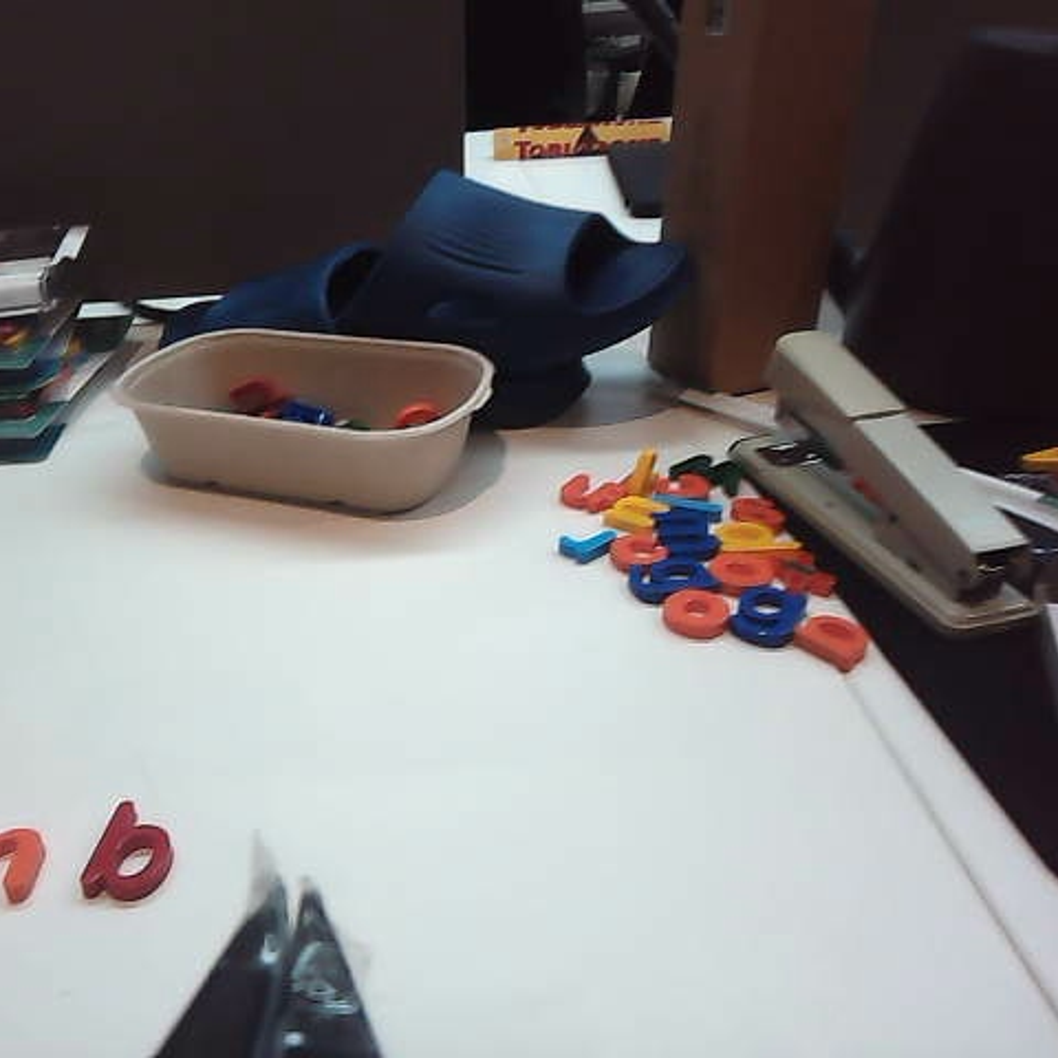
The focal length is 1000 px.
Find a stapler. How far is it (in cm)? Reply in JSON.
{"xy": [847, 461], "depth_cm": 41.2}
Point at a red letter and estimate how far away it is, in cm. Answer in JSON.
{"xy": [122, 838], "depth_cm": 30.0}
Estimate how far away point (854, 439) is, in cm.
40.5
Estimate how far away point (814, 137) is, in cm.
49.6
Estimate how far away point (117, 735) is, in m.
0.348
